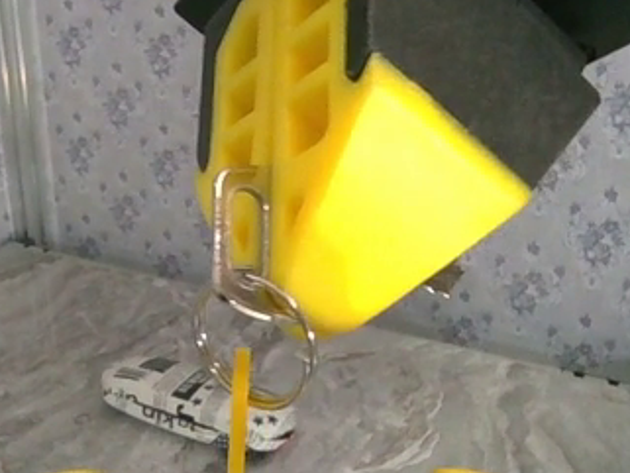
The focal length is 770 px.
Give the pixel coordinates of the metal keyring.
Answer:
[250, 283]

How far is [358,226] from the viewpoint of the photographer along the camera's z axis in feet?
0.37

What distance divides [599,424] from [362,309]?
58.3cm

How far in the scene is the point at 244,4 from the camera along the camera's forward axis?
14.4 centimetres

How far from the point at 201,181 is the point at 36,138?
83.6 centimetres

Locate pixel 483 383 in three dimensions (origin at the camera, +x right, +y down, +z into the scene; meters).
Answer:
(0.146, 0.128, 0.685)

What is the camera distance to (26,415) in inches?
24.01

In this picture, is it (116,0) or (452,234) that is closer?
(452,234)

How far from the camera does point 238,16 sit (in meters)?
0.14

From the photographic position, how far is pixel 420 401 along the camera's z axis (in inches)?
25.82

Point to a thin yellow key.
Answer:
(242, 438)

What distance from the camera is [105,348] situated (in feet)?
2.31

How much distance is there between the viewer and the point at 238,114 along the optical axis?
0.457 feet

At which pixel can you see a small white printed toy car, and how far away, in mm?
[195,399], 579 mm

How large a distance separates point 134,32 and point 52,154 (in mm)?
203

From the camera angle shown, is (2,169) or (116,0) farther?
(2,169)

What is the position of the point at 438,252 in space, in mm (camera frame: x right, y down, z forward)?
(18, 2, 119)

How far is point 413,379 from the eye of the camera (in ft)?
2.24

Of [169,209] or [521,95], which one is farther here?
[169,209]

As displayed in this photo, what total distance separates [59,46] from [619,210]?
0.61 meters
